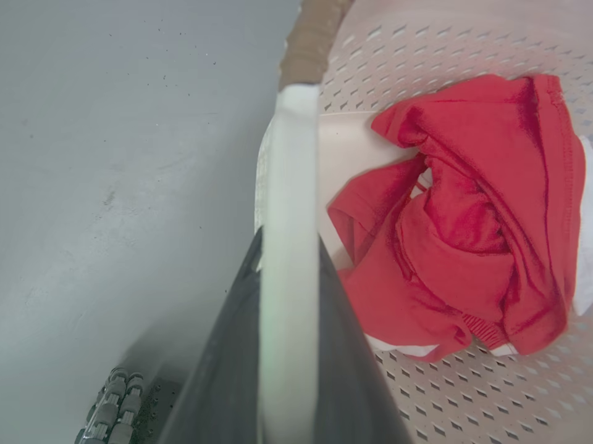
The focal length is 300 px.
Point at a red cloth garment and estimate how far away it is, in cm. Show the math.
Location: (462, 251)
Opposite edges: (334, 225), (578, 210)
Size in the image = sqrt((578 - 334)^2 + (225 - 210)^2) = 244 px
True size ≈ 17.9 cm
Distance from the camera = focal length * true size / size in the image = 300 * 17.9 / 244 = 22.0 cm
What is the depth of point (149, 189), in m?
0.258
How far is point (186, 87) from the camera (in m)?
0.260
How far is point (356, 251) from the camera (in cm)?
25.3
